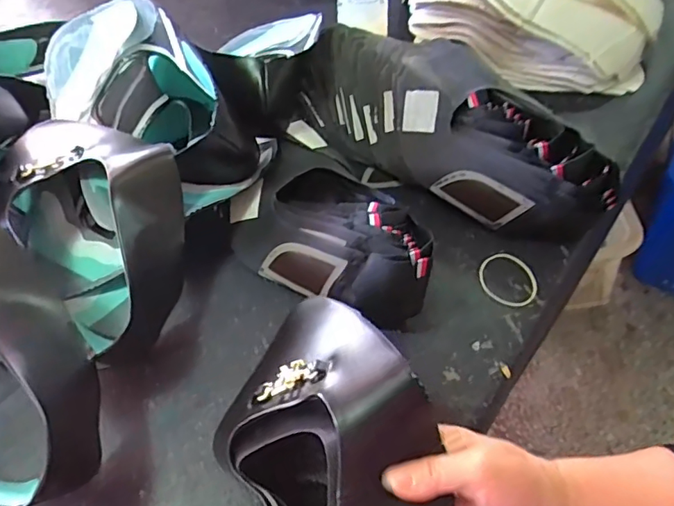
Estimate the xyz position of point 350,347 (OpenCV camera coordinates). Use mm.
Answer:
(8, 57, 325)

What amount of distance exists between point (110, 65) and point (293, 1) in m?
0.37

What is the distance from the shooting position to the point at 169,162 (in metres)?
0.44

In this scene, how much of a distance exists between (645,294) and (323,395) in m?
1.17

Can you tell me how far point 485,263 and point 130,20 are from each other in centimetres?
40.9

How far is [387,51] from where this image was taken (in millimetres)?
558

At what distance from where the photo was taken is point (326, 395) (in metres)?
0.30

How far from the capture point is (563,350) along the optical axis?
3.867 ft

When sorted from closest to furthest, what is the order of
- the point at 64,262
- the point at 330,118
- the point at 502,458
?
1. the point at 502,458
2. the point at 64,262
3. the point at 330,118

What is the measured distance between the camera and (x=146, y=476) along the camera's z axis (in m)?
0.37

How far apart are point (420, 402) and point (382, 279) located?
0.387ft

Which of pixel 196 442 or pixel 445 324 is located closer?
pixel 196 442

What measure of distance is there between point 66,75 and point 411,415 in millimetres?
487

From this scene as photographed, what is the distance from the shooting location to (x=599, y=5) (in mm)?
628

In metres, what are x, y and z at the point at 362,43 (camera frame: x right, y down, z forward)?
(0.027, -0.221, 0.565)

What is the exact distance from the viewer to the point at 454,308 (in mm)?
444

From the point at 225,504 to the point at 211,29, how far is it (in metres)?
0.64

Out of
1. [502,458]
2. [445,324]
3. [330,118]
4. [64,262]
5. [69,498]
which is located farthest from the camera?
[330,118]

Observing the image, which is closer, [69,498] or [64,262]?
[69,498]

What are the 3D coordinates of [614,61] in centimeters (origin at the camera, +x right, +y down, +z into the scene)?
(32.0, -22.0, 61.6)

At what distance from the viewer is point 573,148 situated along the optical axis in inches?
18.21

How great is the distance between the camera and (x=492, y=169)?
0.46 meters

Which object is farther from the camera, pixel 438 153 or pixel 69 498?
pixel 438 153
